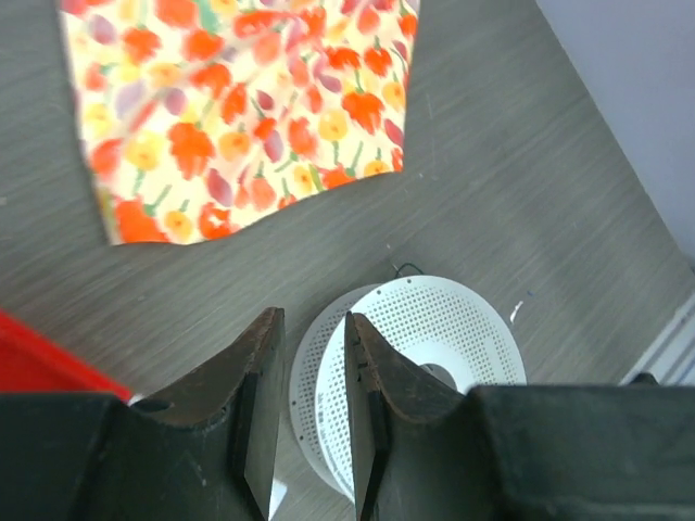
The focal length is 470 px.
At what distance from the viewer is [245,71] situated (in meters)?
0.387

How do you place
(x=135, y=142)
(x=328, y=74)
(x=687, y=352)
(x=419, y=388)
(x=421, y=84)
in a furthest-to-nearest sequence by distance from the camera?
(x=687, y=352) → (x=421, y=84) → (x=328, y=74) → (x=135, y=142) → (x=419, y=388)

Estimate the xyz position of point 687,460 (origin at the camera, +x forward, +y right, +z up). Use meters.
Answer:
(0.033, 0.023, -0.014)

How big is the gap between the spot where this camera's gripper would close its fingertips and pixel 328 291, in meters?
0.284

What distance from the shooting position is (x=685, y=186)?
2.058 feet

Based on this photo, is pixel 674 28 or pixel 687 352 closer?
pixel 674 28

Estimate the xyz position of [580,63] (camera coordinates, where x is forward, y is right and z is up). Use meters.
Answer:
(0.621, 0.300, 0.255)

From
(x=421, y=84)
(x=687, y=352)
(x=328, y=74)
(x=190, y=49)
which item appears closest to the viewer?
(x=190, y=49)

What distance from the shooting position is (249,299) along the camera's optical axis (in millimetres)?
401

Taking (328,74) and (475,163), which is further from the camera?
(475,163)

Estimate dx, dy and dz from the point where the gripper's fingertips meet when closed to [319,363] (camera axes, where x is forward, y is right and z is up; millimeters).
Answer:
(223, -11, -63)

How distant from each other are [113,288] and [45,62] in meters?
0.191

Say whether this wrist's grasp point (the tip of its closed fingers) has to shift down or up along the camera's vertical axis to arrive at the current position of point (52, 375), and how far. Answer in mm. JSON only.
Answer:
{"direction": "down", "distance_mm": 66}

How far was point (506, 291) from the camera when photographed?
20.36 inches

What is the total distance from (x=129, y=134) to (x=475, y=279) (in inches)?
14.05

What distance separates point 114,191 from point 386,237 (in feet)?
0.813

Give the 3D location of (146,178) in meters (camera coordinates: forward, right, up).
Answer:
(0.344, -0.152, 0.062)

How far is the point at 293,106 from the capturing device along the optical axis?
1.400 feet

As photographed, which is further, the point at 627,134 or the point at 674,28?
the point at 627,134

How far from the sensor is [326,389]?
349 mm

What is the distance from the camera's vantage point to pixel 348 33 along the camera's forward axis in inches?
18.44

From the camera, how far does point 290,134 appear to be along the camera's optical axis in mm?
428

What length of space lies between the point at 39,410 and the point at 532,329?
544mm

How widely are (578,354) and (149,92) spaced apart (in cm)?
51.8

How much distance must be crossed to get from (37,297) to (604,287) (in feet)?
1.942

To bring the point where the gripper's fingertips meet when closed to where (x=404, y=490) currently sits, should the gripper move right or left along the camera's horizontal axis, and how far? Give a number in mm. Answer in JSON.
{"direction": "right", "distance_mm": 18}

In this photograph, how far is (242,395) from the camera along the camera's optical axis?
8.0 cm
